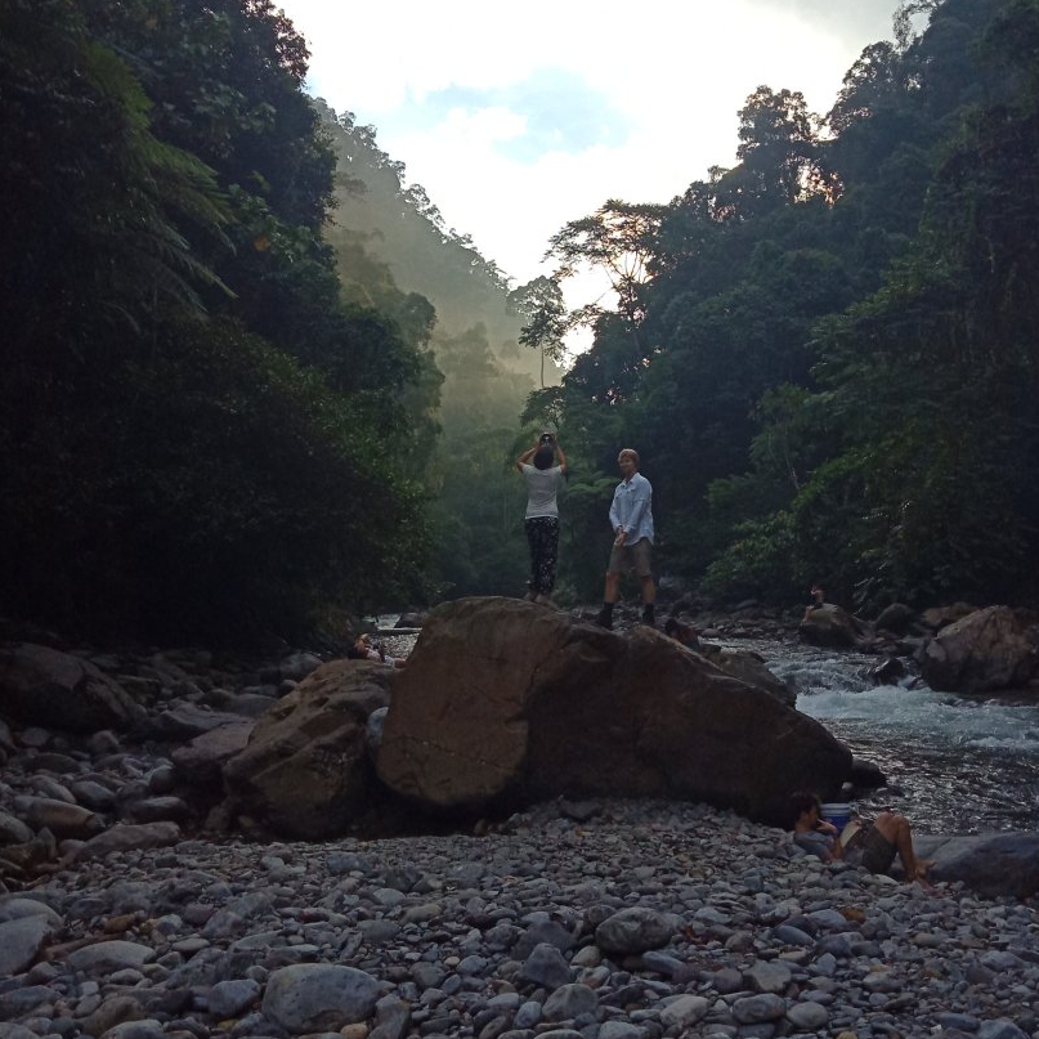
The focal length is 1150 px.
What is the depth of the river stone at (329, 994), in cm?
354.7
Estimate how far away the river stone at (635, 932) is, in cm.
396.3
